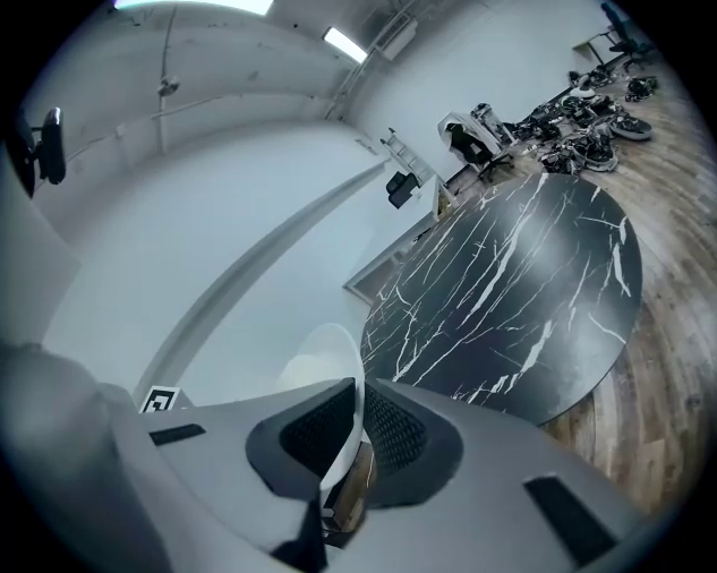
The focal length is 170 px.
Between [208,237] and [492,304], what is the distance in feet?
4.811

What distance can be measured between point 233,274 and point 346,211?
1.443m

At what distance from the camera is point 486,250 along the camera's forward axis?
347 mm

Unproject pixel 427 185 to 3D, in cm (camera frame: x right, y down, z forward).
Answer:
(58.1, -86.4, 127.3)

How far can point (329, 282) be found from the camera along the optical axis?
1.466 m

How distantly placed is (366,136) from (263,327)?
15.209 feet

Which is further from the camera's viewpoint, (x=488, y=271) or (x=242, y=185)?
(x=242, y=185)

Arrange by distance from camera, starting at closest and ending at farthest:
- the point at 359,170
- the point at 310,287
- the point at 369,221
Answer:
the point at 310,287, the point at 369,221, the point at 359,170

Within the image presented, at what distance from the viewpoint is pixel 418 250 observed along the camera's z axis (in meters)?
0.692

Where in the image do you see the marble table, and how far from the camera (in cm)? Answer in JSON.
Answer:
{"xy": [518, 293], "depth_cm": 22.3}

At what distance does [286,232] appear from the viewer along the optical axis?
1.433 m

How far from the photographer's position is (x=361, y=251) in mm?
1836

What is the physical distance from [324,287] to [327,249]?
40.0 cm

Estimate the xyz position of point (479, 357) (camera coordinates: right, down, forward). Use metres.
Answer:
(0.190, 0.110, 0.222)

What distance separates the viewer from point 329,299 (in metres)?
1.399

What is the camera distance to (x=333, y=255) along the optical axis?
1613 mm

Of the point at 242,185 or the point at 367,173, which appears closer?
the point at 242,185

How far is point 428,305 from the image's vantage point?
41.6cm
